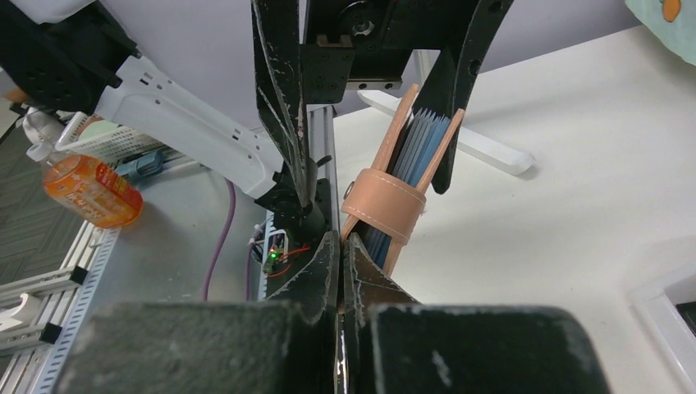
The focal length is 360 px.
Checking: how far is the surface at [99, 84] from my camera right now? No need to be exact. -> 33 cm.
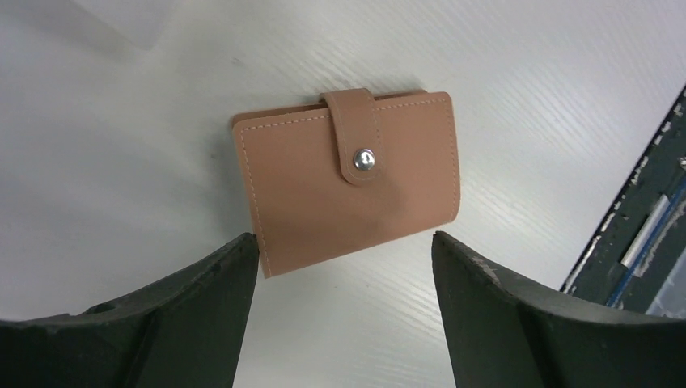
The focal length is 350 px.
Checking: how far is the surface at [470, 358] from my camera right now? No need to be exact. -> 10 cm.
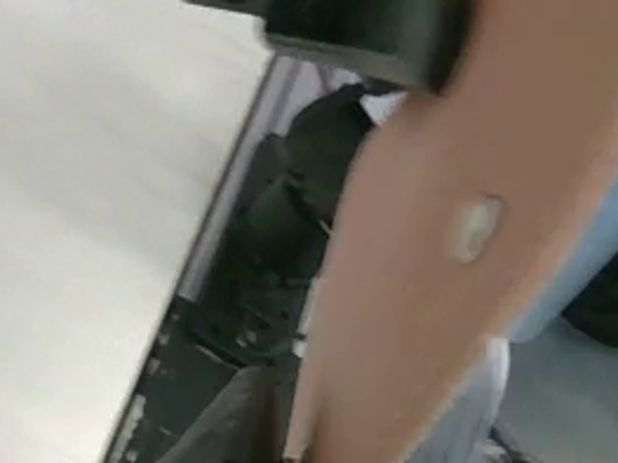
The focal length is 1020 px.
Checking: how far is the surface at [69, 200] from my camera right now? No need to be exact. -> 62 cm.
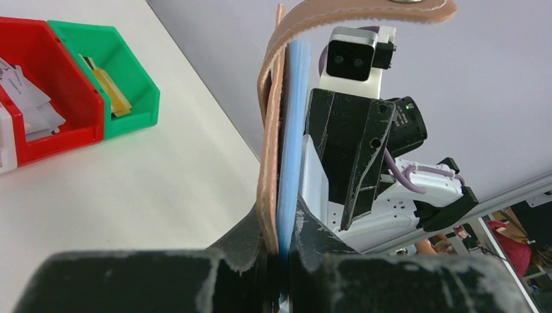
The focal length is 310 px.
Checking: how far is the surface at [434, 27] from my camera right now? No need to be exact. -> 69 cm.
